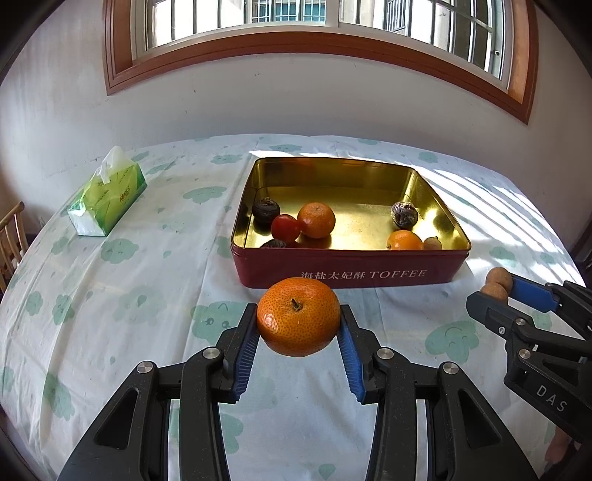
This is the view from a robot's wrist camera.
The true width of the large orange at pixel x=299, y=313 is 0.04 m.
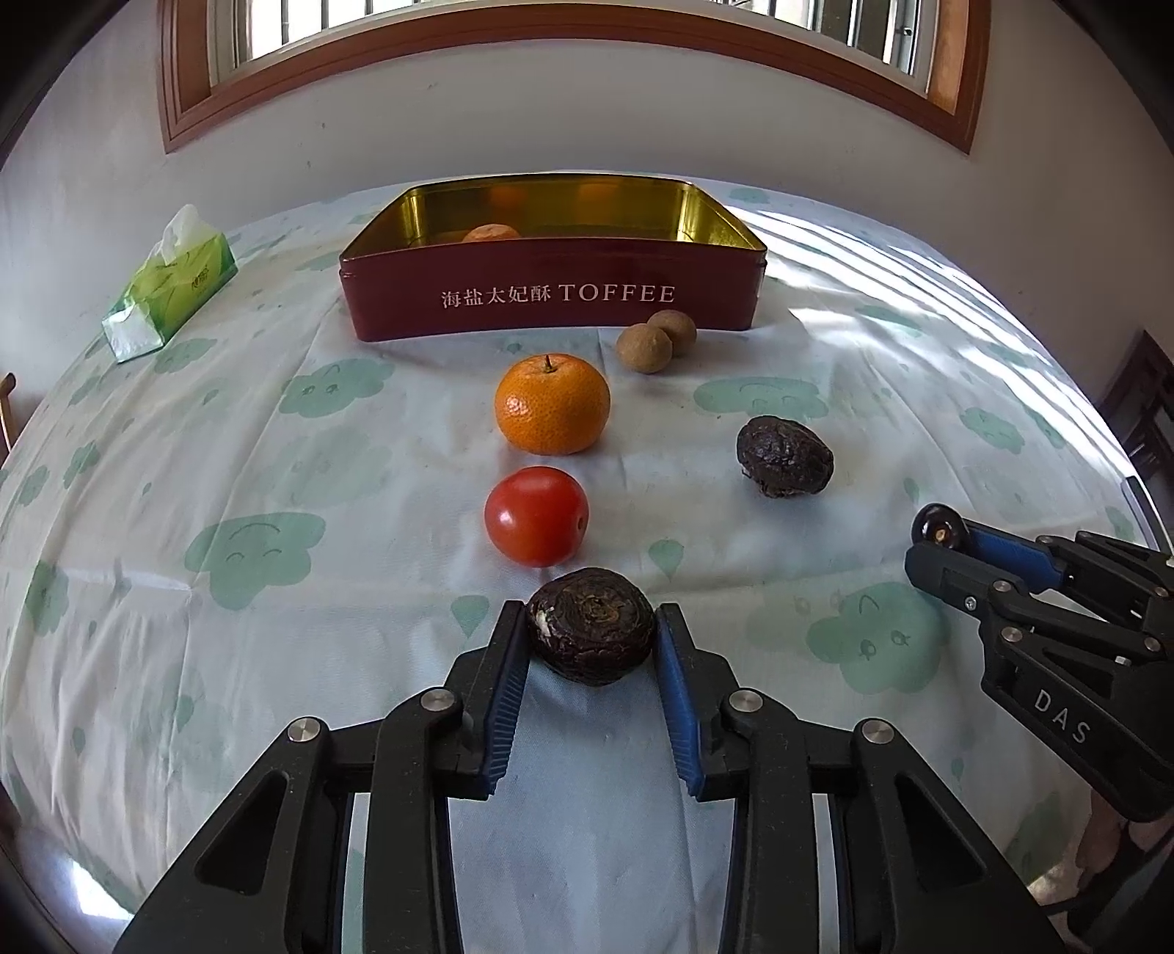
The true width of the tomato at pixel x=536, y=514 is 0.03 m.
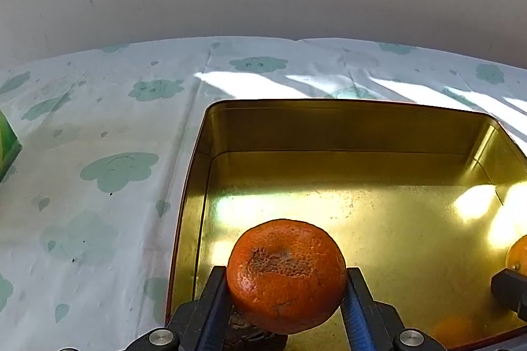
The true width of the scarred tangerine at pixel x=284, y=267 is 0.04 m.
